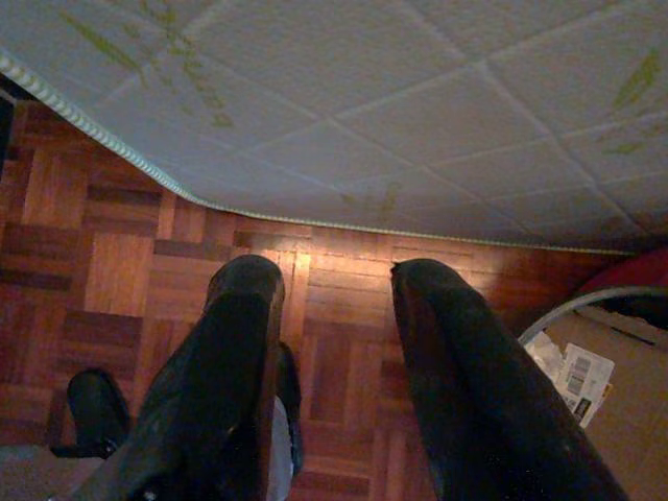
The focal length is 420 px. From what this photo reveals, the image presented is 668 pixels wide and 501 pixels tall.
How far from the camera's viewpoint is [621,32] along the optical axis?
0.540 ft

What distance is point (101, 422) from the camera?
2.014ft

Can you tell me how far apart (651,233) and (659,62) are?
344mm

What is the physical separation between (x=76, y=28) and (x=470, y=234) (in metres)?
0.504

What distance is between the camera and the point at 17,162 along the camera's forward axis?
0.677 metres

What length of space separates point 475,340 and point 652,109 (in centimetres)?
21.9

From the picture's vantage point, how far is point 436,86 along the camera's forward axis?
0.709 feet

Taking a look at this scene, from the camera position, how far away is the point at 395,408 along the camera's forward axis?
2.120 ft

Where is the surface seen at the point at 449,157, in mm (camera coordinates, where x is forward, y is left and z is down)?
(305, -84, -68)

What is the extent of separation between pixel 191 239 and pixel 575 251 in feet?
1.910

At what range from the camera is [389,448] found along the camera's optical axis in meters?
0.646

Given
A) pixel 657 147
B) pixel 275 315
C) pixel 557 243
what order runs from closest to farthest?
pixel 275 315, pixel 657 147, pixel 557 243

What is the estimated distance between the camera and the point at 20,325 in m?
0.663

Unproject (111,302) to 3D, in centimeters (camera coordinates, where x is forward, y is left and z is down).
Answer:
(65.9, 35.2, 8.2)

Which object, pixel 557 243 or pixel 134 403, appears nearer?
pixel 557 243

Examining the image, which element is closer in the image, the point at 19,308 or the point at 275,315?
the point at 275,315

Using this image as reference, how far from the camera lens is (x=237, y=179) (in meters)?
0.443

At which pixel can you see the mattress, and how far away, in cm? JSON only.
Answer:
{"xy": [344, 114], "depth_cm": 25.9}
